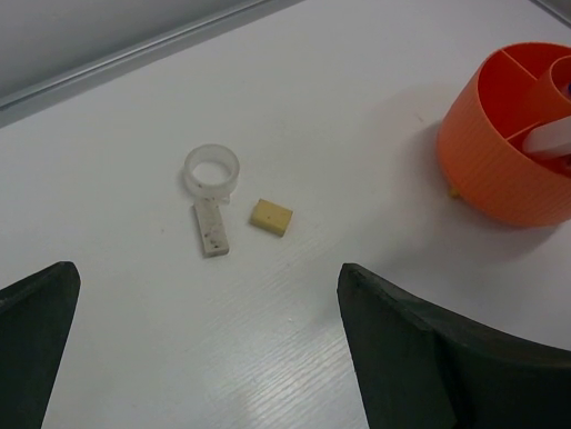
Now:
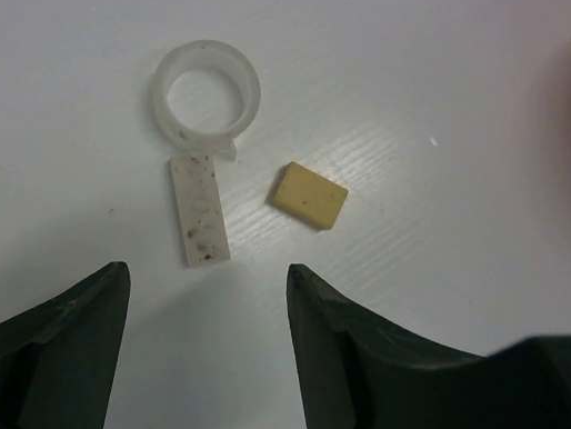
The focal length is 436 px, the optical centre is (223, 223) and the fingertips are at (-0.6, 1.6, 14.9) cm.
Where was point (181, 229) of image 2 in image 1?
[201, 235]
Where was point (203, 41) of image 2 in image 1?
[209, 144]
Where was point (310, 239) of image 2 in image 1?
[275, 241]
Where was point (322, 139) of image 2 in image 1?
[277, 189]
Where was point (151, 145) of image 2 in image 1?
[184, 198]
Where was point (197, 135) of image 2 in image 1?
[208, 185]
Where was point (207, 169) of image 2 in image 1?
[214, 204]
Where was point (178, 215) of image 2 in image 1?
[199, 228]
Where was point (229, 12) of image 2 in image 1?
[222, 133]
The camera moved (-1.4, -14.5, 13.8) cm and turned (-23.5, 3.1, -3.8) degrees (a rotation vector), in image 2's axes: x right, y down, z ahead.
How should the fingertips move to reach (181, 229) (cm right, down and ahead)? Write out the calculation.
Same point in image 1: (201, 235)
Lens distortion: small
Without the rotation = (201, 235) rotated by (23.5, -3.1, 3.8) degrees = (180, 45)
Disparity in y = 45 - 229 = -184 px
Pixels from centre = 45 - 223 = -178 px
Depth = (focal length * move down - pixels from centre * move ahead) / disparity = (436 * (-14.5) - (-178) * 13.8) / (-184) = (-6322 - (-2456.4)) / (-184) = -3865.6 / (-184) = 21.0 cm
Right of the camera = (x - centre x) * depth / focal length = (181 - 223) * 21.0 / 436 = -2.0 cm
Down from the camera = (y - centre y) * depth / focal length = (229 - 223) * 21.0 / 436 = 0.3 cm
From the fingertips = (right, down, depth) - fingertips = (-2.0, 0.3, 21.0) - (-0.6, 1.6, 14.9) = (-1.4, -1.3, 6.1) cm
Between the fingers? no
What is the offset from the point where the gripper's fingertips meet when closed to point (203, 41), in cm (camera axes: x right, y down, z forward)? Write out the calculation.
Same point in image 1: (209, 144)
Lens distortion: small
Without the rotation = (209, 144) rotated by (23.5, -3.1, 3.8) degrees = (193, -71)
Disparity in y = -71 - 41 = -112 px
Pixels from centre = -71 - 223 = -294 px
Depth = (focal length * move down - pixels from centre * move ahead) / disparity = (436 * (-14.5) - (-294) * 13.8) / (-112) = (-6322 - (-4057.2)) / (-112) = -2264.8 / (-112) = 20.2 cm
Right of the camera = (x - centre x) * depth / focal length = (203 - 223) * 20.2 / 436 = -0.9 cm
Down from the camera = (y - centre y) * depth / focal length = (41 - 223) * 20.2 / 436 = -8.4 cm
From the fingertips = (right, down, depth) - fingertips = (-0.9, -8.4, 20.2) - (-0.6, 1.6, 14.9) = (-0.3, -10.0, 5.3) cm
Between the fingers? no
